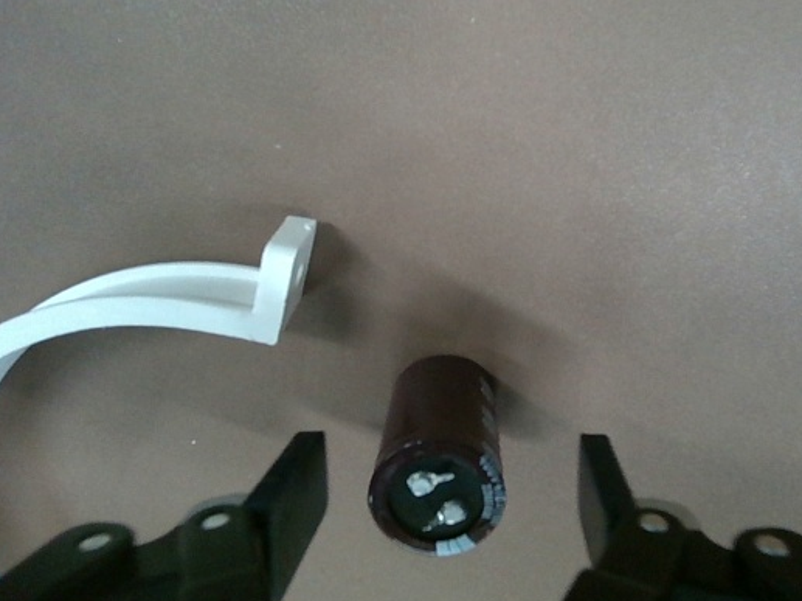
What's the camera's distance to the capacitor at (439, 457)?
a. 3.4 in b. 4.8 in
b
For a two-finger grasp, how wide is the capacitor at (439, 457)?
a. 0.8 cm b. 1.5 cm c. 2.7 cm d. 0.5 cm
c
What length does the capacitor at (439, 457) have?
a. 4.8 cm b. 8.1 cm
a
